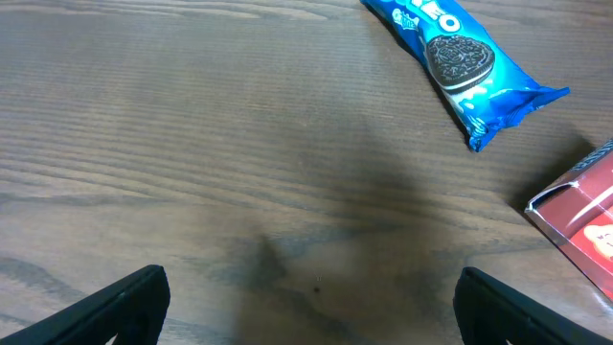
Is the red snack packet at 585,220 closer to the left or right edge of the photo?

Right

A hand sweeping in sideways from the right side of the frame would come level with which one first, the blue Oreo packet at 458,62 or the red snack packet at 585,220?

The red snack packet

